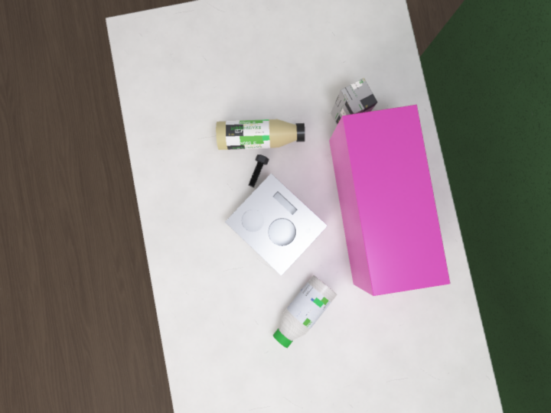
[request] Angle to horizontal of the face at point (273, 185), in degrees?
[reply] 0
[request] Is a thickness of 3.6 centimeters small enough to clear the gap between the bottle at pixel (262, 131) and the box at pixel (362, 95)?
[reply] yep
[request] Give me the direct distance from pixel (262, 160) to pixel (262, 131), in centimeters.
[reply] 4.9
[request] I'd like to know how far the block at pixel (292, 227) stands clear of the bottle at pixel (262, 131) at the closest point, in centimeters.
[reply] 4.5
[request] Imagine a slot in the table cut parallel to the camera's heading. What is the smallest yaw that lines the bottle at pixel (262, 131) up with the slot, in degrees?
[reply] 90
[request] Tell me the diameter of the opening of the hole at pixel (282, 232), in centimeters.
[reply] 4.3
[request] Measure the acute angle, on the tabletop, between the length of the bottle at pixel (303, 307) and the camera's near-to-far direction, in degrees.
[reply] 41
